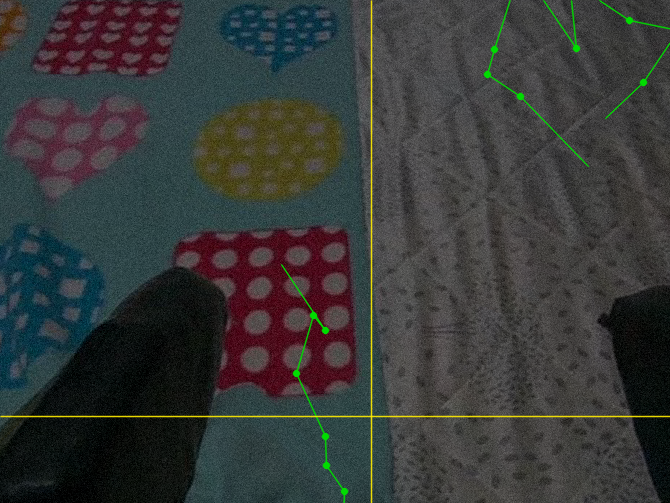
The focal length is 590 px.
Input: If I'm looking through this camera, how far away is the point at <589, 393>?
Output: 39.1 cm
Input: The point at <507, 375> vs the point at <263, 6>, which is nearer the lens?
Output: the point at <507, 375>
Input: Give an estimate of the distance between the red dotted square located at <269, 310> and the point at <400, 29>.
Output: 40.0 cm
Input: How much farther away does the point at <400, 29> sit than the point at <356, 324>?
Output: 25.0 cm
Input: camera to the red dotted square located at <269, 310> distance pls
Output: 43.7 cm
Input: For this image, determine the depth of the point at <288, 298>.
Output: 44.3 cm
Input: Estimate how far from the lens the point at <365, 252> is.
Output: 47.1 cm
